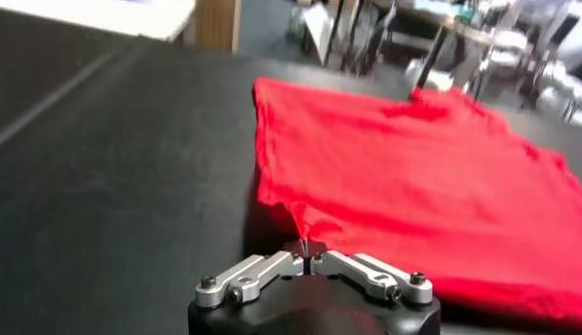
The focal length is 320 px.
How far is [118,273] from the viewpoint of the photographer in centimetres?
22.4

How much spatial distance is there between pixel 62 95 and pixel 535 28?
2.351m

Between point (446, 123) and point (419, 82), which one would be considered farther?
point (419, 82)

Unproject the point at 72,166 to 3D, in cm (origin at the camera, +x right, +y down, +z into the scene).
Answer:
(-20.7, -0.1, 29.6)

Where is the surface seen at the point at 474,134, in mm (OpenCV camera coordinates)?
(317, -56, 542)

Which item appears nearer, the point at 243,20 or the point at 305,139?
the point at 305,139

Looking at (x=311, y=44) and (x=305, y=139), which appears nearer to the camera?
(x=305, y=139)

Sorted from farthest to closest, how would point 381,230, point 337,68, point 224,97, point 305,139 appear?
1. point 337,68
2. point 224,97
3. point 305,139
4. point 381,230

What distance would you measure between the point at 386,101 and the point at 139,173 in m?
0.454

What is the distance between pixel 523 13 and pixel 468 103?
121.6cm

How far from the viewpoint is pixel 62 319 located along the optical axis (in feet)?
0.634

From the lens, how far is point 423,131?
50.5cm

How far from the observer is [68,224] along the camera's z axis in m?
0.246

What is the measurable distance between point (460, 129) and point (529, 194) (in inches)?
6.64

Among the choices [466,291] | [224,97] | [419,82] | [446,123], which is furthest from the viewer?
[419,82]

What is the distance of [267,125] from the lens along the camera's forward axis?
1.354 ft

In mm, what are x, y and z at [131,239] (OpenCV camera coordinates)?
(-126, 57, 248)

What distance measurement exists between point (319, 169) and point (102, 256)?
230 millimetres

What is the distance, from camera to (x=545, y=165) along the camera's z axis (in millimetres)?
492

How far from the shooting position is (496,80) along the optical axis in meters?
3.171

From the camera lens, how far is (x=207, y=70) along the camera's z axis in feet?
1.755

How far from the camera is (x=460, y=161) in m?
0.457

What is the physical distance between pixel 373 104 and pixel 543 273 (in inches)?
13.17
